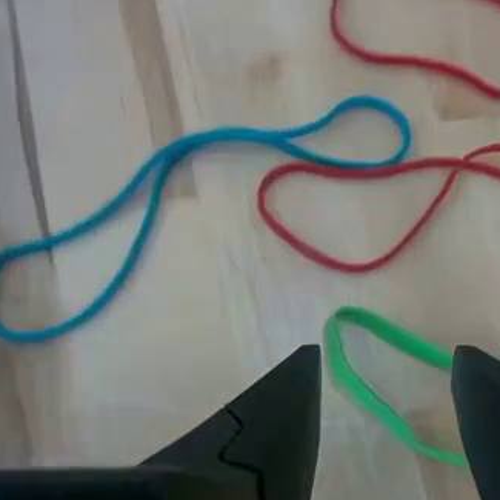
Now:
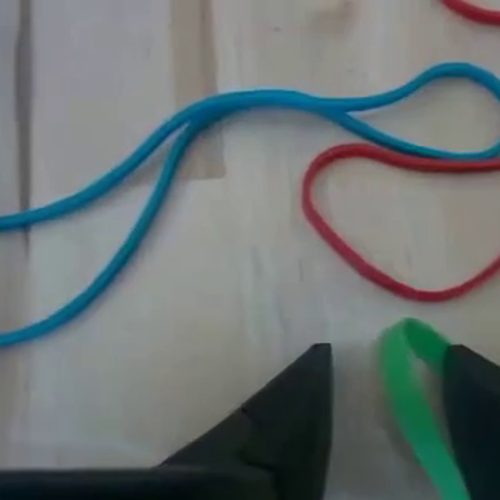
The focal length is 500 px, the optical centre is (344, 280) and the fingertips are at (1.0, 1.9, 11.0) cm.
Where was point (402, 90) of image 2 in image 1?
[323, 119]
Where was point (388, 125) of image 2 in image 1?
[315, 146]
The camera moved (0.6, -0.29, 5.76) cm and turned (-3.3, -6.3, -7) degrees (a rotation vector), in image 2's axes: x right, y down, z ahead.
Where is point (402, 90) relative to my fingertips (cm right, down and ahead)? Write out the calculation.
Match in image 1: (323, 119)
Lens distortion: small
Corrected for the turn = (323, 119) rotated by (3.3, 6.3, 7) degrees = (400, 88)
Shift in x = 400 − 402 = -2 px, too small to triangulate
Depth ≈ 10.4 cm
Right of the camera = (x − centre x) × depth / focal length = (402 − 344) × 10.4 / 500 = 1.2 cm
Down from the camera = (y − centre y) × depth / focal length = (90 − 280) × 10.4 / 500 = -4.0 cm
From the fingertips = (right, down, depth) − fingertips = (1.2, -4.0, 10.4) − (1.0, 1.9, 11.0) = (0.2, -5.9, -0.6) cm
Between the fingers? no
